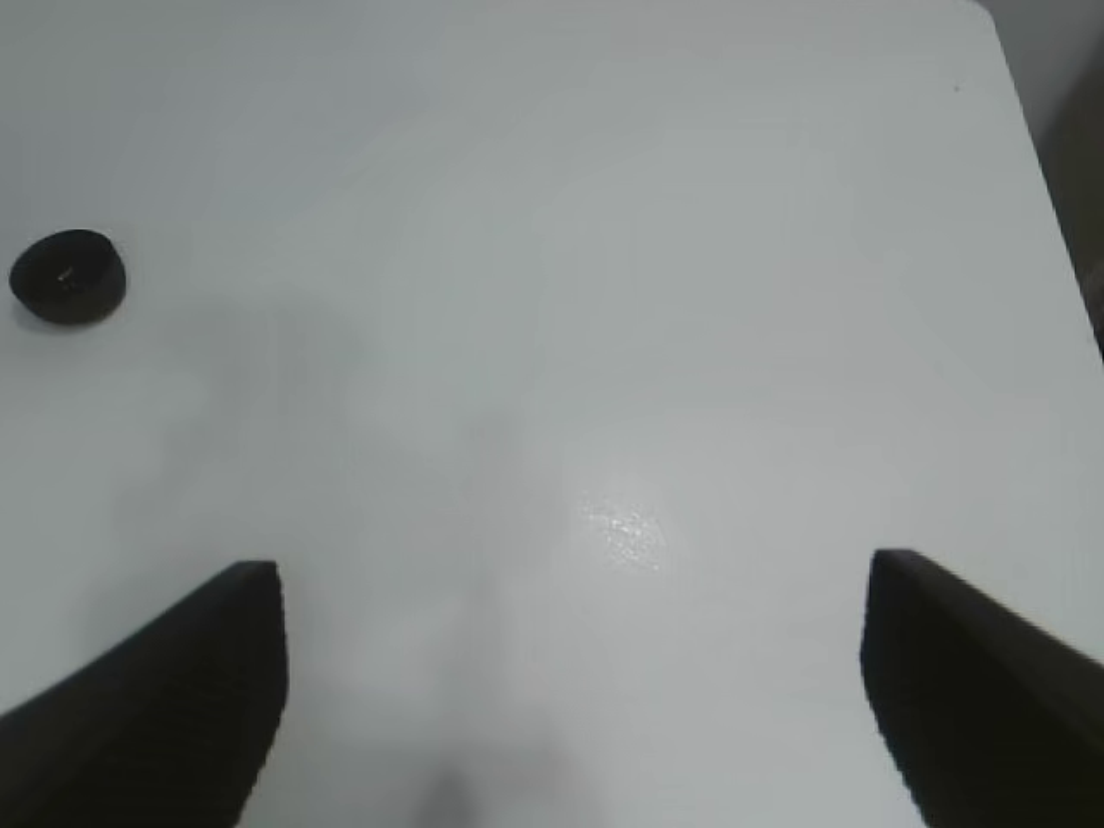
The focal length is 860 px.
- Would you mind estimating how wide the teacup seen at (68, 276) is? Roughly is fine.
- 2 inches
- What depth does the camera see the teacup seen at (68, 276) at?
[a] 35 inches
[b] 16 inches
- b
